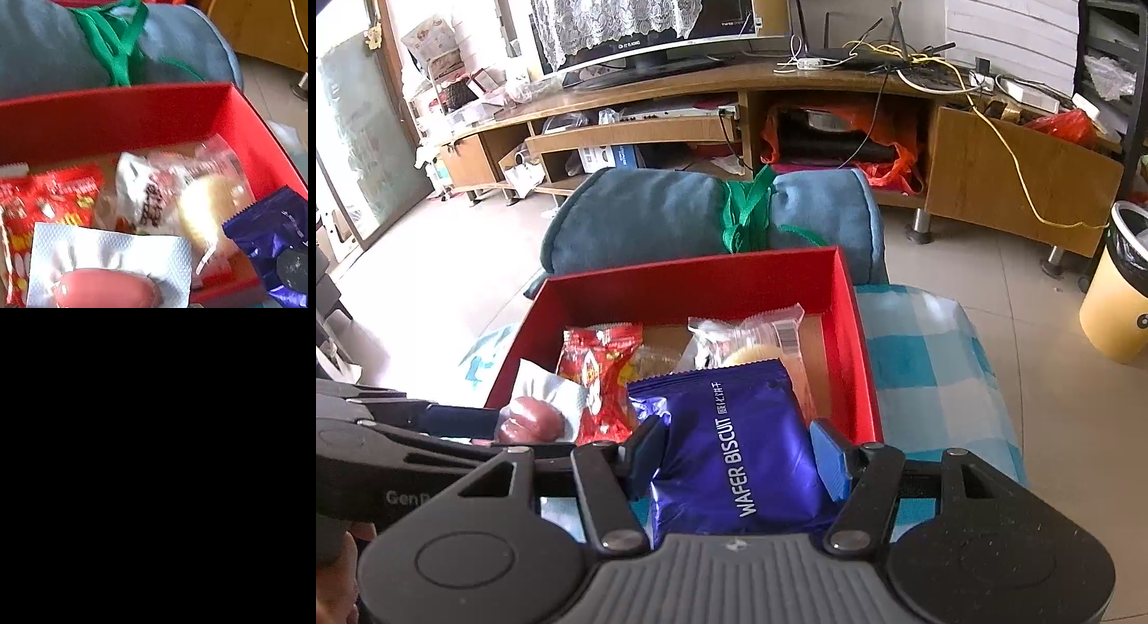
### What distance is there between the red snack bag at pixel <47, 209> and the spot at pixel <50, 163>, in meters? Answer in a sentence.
In the real scene, the red snack bag at pixel <47, 209> and the spot at pixel <50, 163> are separated by 0.113 m, point to point.

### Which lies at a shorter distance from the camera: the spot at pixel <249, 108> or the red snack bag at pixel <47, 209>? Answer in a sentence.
Looking at the spot at pixel <249, 108> and the red snack bag at pixel <47, 209>, what sits nearer the lens is the red snack bag at pixel <47, 209>.

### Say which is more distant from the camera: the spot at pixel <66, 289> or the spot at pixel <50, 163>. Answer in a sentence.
Of the spot at pixel <66, 289> and the spot at pixel <50, 163>, the one with the larger depth is the spot at pixel <50, 163>.

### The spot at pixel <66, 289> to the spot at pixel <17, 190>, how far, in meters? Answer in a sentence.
Taking depth into account, the spot at pixel <66, 289> and the spot at pixel <17, 190> are 0.111 m apart.

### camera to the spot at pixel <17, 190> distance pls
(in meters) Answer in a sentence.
From the lens, the spot at pixel <17, 190> is about 0.231 m away.

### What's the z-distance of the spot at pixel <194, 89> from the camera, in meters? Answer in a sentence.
From the look of it, the spot at pixel <194, 89> is 0.343 m from the camera.

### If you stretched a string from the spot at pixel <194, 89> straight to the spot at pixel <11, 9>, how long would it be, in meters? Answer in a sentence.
The Euclidean distance from the spot at pixel <194, 89> to the spot at pixel <11, 9> measures 0.204 m.

